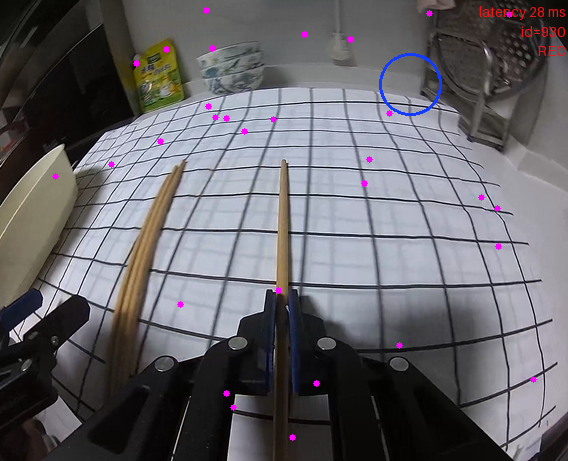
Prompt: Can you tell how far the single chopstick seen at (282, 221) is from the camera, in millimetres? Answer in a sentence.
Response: Looking through the camera, the single chopstick seen at (282, 221) is about 163 millimetres away.

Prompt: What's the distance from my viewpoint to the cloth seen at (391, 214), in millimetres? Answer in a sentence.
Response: Seen from the camera, the cloth seen at (391, 214) lies at a depth of 162 millimetres.

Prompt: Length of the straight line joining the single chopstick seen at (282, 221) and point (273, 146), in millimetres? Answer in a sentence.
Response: The actual distance between the single chopstick seen at (282, 221) and point (273, 146) is close to 113 millimetres.

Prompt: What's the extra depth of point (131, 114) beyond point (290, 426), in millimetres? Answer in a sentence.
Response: Point (131, 114) is farther from the camera than point (290, 426) by 348 millimetres.

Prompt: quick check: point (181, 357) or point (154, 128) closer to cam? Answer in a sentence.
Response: For point (181, 357) versus point (154, 128), closer to the camera is point (181, 357).

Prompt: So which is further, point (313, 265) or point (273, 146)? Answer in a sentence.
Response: Depth comparison of point (313, 265) and point (273, 146): the farther is point (273, 146).

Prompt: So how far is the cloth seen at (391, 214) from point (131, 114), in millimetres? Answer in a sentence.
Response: The direct distance between the cloth seen at (391, 214) and point (131, 114) works out to 597 millimetres.

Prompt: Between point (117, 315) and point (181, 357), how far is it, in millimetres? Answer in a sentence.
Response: The real-world distance between point (181, 357) and point (117, 315) is approximately 61 millimetres.

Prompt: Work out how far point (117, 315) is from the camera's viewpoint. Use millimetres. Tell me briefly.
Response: The distance from the camera to point (117, 315) is 122 millimetres.

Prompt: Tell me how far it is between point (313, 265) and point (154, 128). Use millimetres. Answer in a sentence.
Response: The segment joining point (313, 265) and point (154, 128) has a length of 365 millimetres.

